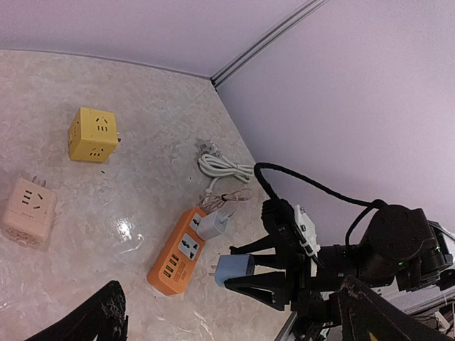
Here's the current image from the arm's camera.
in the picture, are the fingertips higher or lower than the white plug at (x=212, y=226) lower
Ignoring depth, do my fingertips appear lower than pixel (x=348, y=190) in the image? yes
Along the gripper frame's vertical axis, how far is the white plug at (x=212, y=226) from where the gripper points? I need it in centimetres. 16.1 down
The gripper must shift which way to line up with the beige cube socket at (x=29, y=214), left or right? left
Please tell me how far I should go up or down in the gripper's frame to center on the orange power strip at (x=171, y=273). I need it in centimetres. 19.0 down
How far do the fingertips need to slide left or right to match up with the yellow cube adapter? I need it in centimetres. 18.2 to the left
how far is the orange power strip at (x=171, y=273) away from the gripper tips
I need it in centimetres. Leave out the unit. 27.0
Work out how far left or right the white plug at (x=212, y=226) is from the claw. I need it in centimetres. 2.5 to the left
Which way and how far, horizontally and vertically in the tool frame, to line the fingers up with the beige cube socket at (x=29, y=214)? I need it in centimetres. 20.7 to the left, 4.2 down
